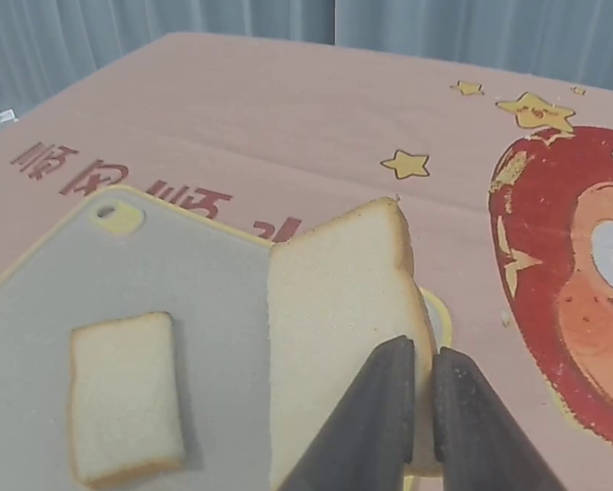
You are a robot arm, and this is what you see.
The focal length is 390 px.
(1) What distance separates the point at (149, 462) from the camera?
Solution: Roughly 0.152 m from the viewpoint.
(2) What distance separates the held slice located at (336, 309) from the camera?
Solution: Roughly 0.110 m from the viewpoint.
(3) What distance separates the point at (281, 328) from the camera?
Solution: Roughly 0.119 m from the viewpoint.
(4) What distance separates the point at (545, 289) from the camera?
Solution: Roughly 0.191 m from the viewpoint.
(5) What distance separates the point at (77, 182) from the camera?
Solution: Roughly 0.301 m from the viewpoint.
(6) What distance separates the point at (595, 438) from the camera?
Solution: Roughly 0.136 m from the viewpoint.
